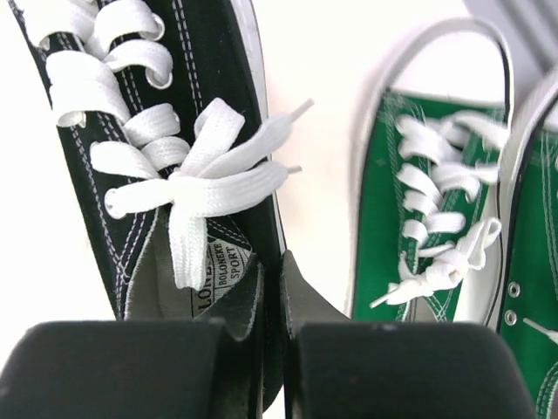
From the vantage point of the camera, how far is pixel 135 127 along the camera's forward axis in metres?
0.124

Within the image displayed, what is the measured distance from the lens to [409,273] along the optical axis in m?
0.183

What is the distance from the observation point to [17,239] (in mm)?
312

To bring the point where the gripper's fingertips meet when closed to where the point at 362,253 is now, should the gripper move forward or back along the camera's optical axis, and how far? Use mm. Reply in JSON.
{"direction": "forward", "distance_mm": 83}

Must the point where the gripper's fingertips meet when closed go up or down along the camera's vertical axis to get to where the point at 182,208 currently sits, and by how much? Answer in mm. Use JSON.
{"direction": "up", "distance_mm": 21}

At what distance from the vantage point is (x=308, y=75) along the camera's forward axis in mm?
263

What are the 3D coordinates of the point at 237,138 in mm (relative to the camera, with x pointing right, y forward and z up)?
(-15, 125, 26)

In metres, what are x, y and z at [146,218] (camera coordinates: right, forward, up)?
(-0.046, 0.118, -0.003)

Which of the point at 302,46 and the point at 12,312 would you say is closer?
the point at 302,46

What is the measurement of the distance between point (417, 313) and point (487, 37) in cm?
19.3

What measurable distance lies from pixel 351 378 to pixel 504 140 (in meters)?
0.201

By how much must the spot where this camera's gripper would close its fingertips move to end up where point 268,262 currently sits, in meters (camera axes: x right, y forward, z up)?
(-0.001, -0.021, 0.001)

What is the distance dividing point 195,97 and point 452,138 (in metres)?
0.152

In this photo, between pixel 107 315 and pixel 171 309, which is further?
pixel 107 315

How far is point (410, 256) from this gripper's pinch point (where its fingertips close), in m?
0.083

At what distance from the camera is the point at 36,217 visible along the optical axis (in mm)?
308

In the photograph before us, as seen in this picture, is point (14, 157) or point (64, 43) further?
point (14, 157)

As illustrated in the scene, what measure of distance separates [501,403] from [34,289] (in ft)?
1.233

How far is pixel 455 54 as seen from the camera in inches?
8.43

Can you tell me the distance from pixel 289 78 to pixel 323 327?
258mm

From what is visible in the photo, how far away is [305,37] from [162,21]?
161mm

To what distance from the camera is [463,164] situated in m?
0.191

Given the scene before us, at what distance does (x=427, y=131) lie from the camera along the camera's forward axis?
0.197 meters

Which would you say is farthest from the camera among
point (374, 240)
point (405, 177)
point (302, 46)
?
point (302, 46)

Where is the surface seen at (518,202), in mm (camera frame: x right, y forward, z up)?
(149, 209, 5)

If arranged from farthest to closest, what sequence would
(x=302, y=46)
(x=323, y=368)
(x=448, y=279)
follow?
(x=302, y=46) > (x=448, y=279) > (x=323, y=368)

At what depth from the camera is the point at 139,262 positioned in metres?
0.123
